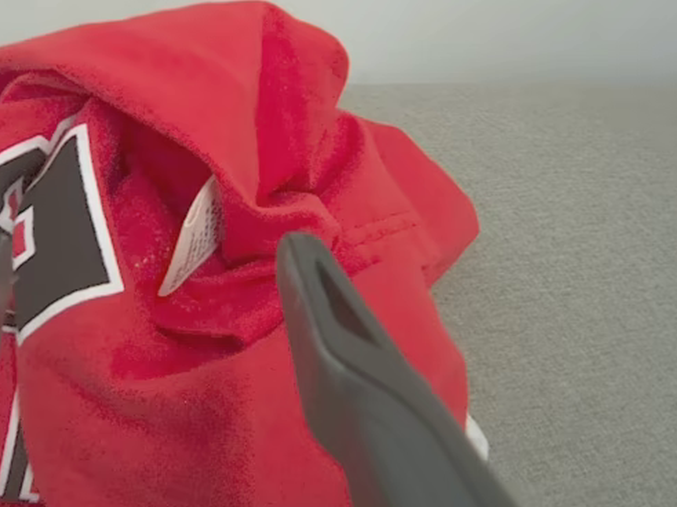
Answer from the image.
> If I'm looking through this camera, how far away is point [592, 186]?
35.0 centimeters
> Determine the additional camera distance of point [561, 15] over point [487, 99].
20.2 centimeters
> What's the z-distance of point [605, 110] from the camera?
42.3 centimeters
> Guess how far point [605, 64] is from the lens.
65.4 centimeters
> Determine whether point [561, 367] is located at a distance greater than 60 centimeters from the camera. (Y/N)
N
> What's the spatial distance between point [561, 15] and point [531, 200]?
33.6 centimeters
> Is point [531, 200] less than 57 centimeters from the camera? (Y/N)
Y
